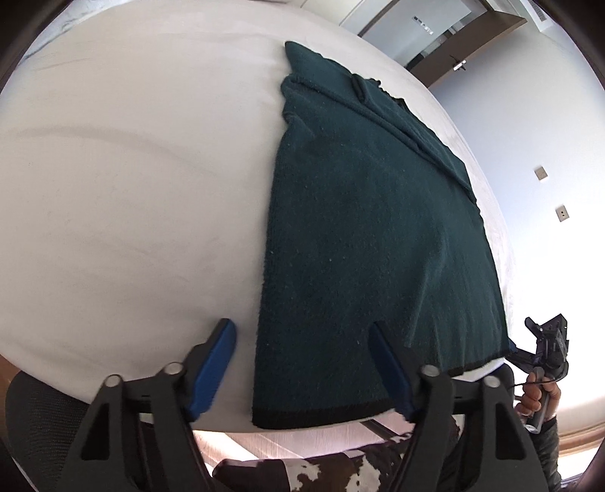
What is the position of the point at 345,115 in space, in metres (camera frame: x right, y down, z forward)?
(0.052, -0.178, 0.242)

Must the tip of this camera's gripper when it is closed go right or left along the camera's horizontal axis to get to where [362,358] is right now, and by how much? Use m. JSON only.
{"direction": "right", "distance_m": 0.038}

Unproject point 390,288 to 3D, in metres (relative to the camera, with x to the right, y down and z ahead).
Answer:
(0.068, 0.021, 0.170)

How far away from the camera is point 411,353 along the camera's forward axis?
0.082 metres

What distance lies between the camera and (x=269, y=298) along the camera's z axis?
0.122 m

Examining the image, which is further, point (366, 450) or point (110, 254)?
point (366, 450)

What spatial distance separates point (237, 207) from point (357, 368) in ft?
0.406

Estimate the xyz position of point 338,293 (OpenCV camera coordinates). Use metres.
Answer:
(0.023, 0.021, 0.145)

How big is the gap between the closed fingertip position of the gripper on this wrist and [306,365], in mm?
25

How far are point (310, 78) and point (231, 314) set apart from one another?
0.951ft

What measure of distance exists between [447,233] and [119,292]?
0.336 m

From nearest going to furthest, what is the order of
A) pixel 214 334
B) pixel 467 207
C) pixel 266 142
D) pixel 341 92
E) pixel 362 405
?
pixel 214 334 < pixel 362 405 < pixel 266 142 < pixel 341 92 < pixel 467 207

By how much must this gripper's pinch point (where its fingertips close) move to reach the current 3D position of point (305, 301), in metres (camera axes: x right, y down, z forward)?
(0.001, -0.012, 0.001)

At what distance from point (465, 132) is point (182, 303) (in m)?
2.287

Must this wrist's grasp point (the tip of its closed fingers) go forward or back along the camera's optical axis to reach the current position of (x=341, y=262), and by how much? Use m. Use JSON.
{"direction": "forward", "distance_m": 0.024}

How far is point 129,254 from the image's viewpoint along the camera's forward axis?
0.092 metres

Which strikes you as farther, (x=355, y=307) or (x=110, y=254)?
(x=355, y=307)

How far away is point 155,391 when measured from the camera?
2.21 inches

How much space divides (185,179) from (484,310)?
391 mm

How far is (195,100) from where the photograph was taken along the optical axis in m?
0.146

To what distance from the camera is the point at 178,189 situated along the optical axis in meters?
0.117

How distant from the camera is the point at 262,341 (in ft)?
0.368

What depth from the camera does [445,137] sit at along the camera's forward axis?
572mm

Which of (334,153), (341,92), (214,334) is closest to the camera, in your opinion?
(214,334)

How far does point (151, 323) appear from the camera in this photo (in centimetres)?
8.9

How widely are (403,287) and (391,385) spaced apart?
11.3 cm

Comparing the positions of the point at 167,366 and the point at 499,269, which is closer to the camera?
the point at 167,366
